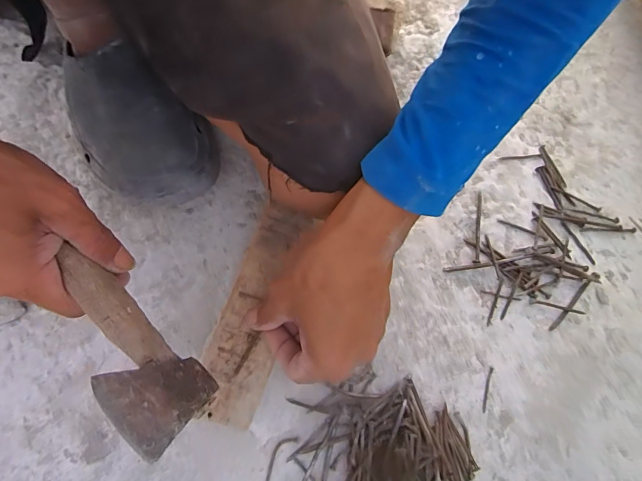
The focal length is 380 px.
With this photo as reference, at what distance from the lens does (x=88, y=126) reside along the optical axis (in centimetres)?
34.8

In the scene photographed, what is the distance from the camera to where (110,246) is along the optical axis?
10.10 inches

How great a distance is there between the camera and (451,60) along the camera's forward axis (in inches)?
7.98

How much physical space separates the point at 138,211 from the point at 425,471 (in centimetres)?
33.8

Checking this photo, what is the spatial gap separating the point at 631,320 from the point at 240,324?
1.154 feet

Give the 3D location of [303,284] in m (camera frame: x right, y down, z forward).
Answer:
(-0.011, 0.027, 0.227)

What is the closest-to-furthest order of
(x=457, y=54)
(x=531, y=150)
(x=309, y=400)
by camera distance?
(x=457, y=54)
(x=309, y=400)
(x=531, y=150)

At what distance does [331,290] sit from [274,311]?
0.058 metres

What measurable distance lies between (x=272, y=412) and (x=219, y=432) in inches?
1.79

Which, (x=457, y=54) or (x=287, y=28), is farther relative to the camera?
(x=287, y=28)

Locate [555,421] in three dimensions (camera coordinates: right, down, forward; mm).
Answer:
(197, 152, 321)

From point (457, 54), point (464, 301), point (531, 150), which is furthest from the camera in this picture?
point (531, 150)

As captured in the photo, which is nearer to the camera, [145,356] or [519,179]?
[145,356]

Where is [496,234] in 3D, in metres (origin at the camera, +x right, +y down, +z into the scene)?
(0.170, -0.006, 0.371)

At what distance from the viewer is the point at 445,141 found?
197 mm

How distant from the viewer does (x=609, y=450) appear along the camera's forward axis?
0.317 metres

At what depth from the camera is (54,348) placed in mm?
325

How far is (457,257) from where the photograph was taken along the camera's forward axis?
366 millimetres

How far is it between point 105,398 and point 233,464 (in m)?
0.169

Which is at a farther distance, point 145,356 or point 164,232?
point 164,232

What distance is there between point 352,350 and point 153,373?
0.116 metres

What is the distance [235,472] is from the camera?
11.96 inches

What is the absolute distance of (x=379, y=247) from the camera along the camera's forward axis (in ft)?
0.717
